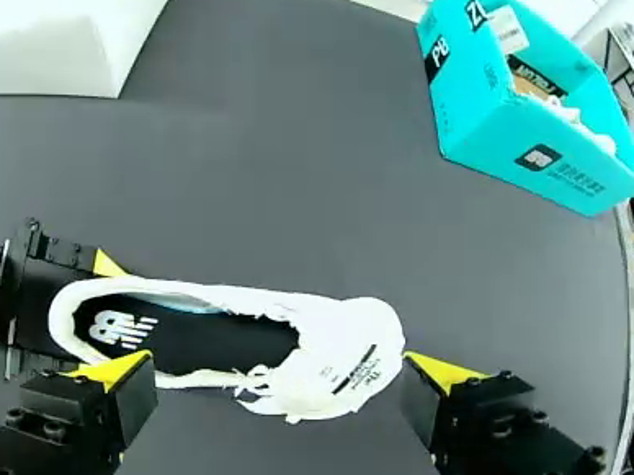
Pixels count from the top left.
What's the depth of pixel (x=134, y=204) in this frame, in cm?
That's 30.5 centimetres.

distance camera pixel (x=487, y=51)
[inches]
Looks like 12.7 inches.

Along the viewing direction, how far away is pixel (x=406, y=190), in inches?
That's 15.7 inches.

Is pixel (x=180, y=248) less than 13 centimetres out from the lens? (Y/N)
N.

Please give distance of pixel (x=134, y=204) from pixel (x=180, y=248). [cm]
6.7 centimetres or so.

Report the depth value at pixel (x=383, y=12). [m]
Roughly 0.506 metres.

